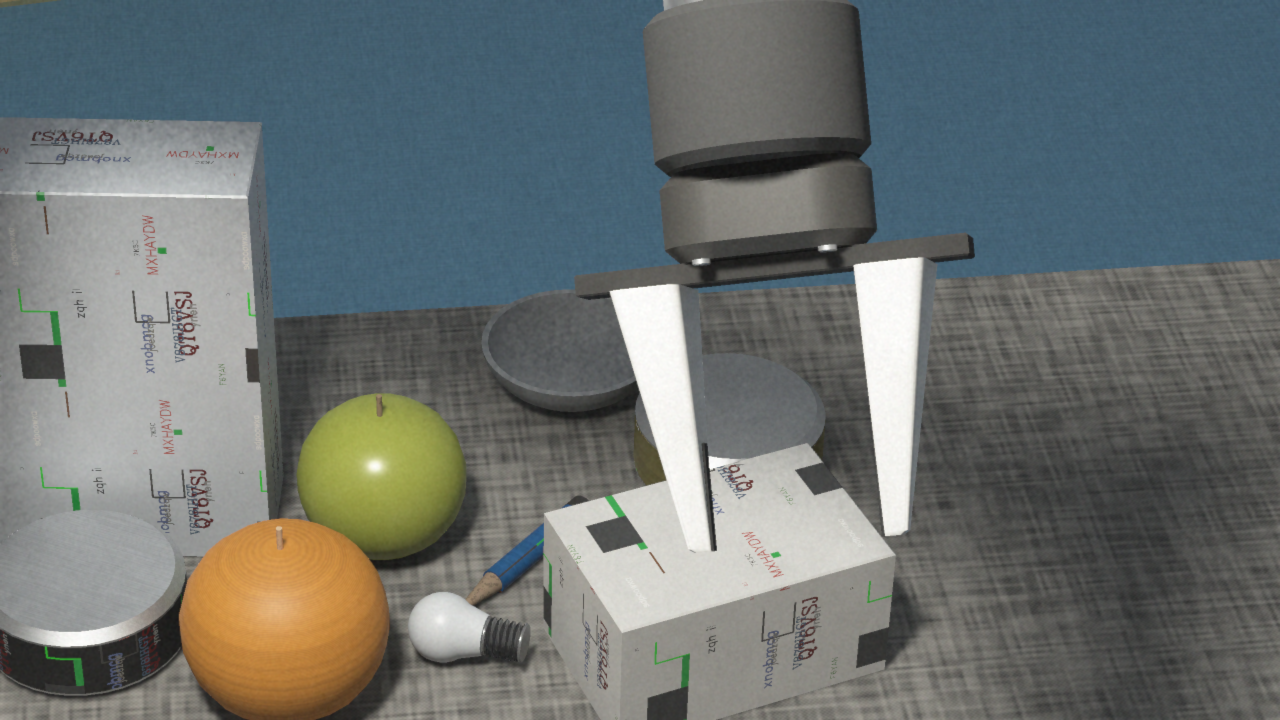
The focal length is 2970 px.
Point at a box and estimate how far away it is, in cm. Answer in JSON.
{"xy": [722, 607], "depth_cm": 117.4}
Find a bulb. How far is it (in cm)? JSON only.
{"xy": [463, 631], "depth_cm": 121.9}
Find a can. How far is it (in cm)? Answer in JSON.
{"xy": [89, 602], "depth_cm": 120.8}
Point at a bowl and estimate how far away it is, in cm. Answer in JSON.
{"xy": [560, 351], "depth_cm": 140.4}
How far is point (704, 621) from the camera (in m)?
1.18
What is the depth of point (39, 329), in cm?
121.1
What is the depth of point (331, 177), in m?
2.74
